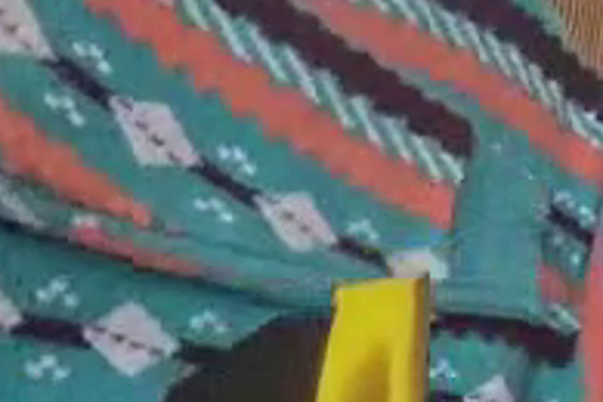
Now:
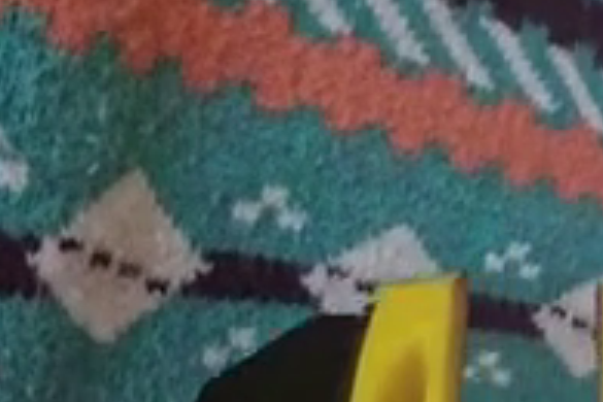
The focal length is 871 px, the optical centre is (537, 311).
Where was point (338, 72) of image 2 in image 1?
out of view
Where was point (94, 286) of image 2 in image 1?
out of view
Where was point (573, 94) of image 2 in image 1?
out of view
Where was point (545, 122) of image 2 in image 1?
out of view
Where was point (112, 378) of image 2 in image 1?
out of view
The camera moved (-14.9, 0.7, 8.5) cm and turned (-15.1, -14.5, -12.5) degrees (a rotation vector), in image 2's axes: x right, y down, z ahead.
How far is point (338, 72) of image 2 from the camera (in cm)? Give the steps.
In image 1: out of view, so can't triangulate
Depth ≈ 18.6 cm
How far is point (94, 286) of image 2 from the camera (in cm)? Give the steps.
In image 1: out of view, so can't triangulate
Depth ≈ 15.2 cm
